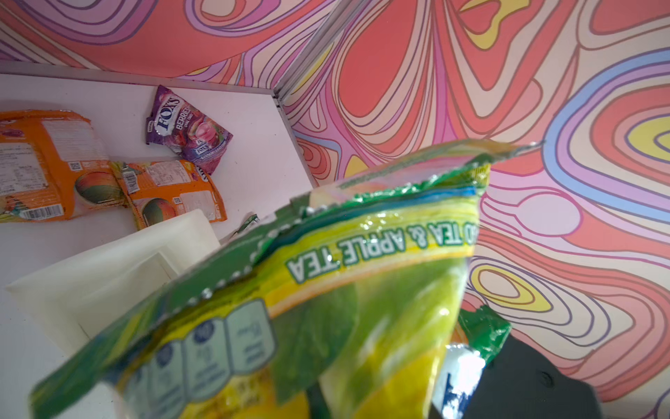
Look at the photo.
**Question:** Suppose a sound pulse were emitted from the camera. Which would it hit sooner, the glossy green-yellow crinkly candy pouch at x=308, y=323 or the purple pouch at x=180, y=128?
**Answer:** the glossy green-yellow crinkly candy pouch

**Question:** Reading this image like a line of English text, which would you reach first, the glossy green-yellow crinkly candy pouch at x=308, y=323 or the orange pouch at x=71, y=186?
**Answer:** the orange pouch

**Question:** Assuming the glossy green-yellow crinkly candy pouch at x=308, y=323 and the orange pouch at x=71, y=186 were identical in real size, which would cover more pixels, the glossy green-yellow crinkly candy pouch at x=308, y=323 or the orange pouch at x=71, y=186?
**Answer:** the glossy green-yellow crinkly candy pouch

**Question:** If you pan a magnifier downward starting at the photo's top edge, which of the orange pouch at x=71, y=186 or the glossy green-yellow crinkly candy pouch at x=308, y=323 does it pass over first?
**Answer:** the orange pouch

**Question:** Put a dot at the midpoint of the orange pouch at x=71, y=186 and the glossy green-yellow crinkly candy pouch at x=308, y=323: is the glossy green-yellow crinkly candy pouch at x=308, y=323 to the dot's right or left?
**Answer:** right

